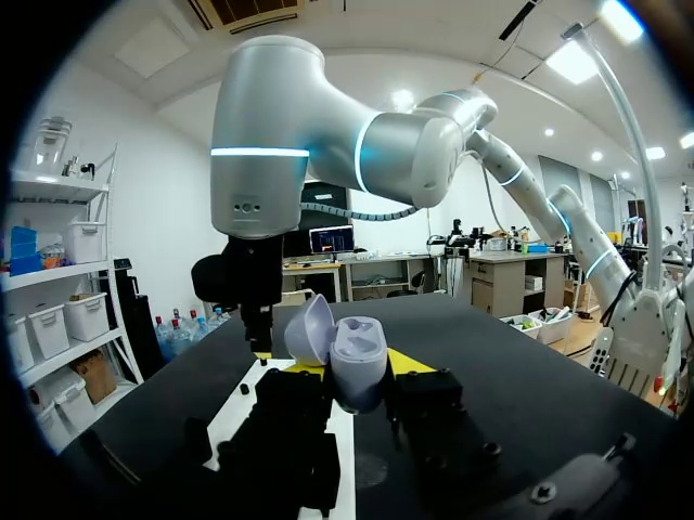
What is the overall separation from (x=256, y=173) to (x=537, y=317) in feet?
6.975

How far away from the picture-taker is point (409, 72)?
4.912ft

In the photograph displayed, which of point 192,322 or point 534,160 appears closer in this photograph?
point 192,322

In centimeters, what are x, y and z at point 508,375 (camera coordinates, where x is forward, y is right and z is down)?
(23.1, 20.2, 14.9)

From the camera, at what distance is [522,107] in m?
1.626

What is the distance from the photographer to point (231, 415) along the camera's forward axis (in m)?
0.189

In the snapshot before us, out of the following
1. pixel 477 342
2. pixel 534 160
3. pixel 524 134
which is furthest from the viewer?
pixel 534 160

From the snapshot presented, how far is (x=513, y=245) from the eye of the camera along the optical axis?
90.29 inches

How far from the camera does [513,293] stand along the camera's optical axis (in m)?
1.595

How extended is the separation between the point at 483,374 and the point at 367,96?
8.387 ft

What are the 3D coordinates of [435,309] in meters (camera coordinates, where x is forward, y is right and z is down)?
(0.561, 0.202, 0.116)

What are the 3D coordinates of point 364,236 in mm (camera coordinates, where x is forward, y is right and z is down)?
(2870, 93, -353)

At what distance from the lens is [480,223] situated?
106.96 inches

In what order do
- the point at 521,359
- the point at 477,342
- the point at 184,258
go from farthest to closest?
the point at 184,258, the point at 477,342, the point at 521,359

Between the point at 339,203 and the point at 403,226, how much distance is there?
0.902 m

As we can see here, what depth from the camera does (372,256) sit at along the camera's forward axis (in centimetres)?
250.4

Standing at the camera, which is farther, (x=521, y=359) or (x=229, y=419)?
(x=521, y=359)

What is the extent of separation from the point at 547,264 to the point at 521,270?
0.354 metres

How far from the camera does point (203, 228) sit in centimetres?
230.1

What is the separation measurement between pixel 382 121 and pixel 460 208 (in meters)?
2.959

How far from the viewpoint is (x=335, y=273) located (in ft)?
7.381

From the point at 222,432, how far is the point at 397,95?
2.683 meters

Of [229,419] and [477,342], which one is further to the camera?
[477,342]
